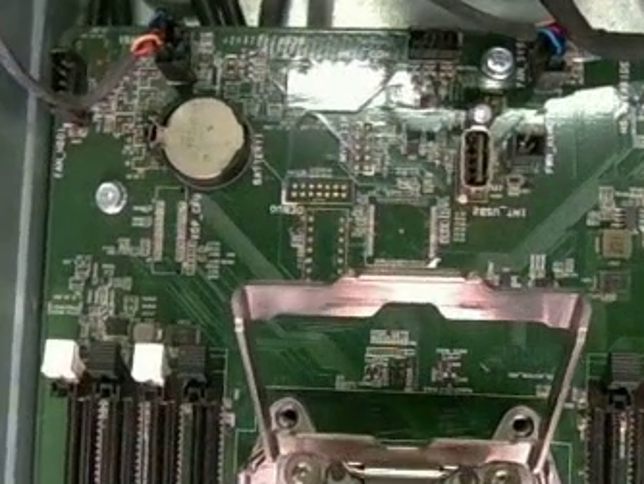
- the point at 56,448 observed depth: 0.185 m
- the green board located at 384,199 depth from viewpoint: 0.187 m
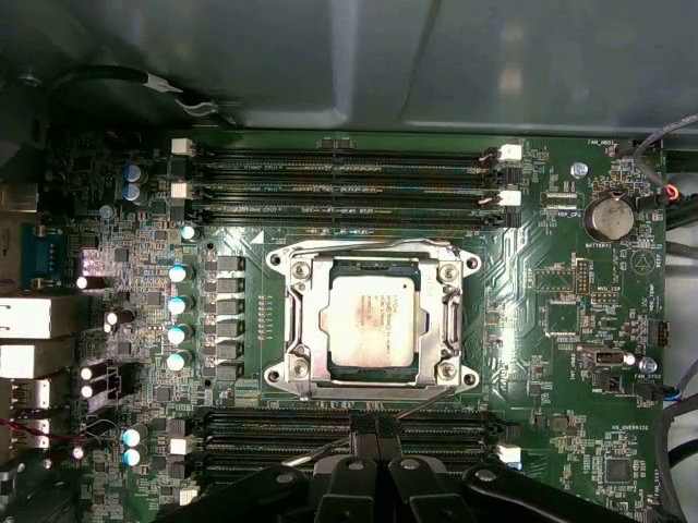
- the point at 20,57 observed depth: 0.142 m
- the point at 529,369 depth from viewpoint: 0.209 m
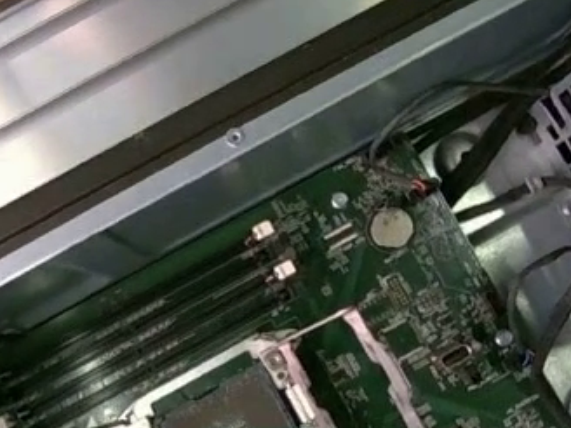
- the point at 315,103 observed depth: 0.187 m
- the point at 463,187 depth from viewpoint: 0.346 m
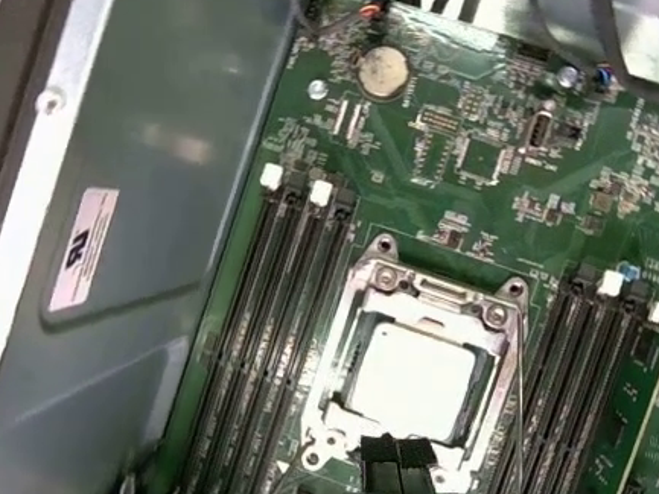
- the point at 525,79 observed depth: 0.237 m
- the green board located at 480,160 depth from viewpoint: 0.241 m
